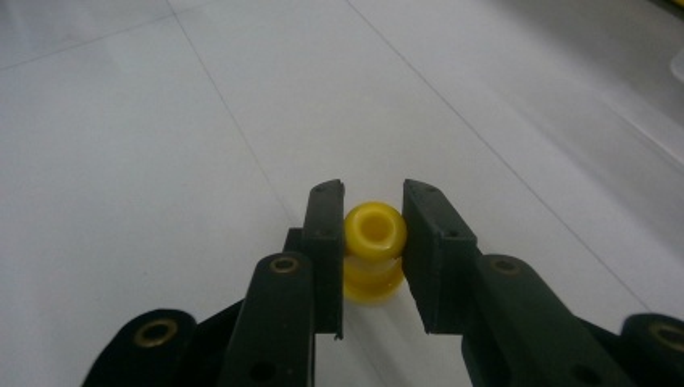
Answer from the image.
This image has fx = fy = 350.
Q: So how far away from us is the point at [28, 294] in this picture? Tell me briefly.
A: Depth: 12.7 cm.
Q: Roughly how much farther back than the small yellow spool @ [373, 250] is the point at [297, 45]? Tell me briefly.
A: 11.1 cm farther.
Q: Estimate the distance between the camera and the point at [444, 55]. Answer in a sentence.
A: It's 18.7 cm away.
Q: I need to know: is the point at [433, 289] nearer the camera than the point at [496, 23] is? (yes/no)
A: yes
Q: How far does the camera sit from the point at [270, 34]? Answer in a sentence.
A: The depth is 19.5 cm.
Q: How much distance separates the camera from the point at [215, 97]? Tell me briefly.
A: About 17.3 cm from the camera.
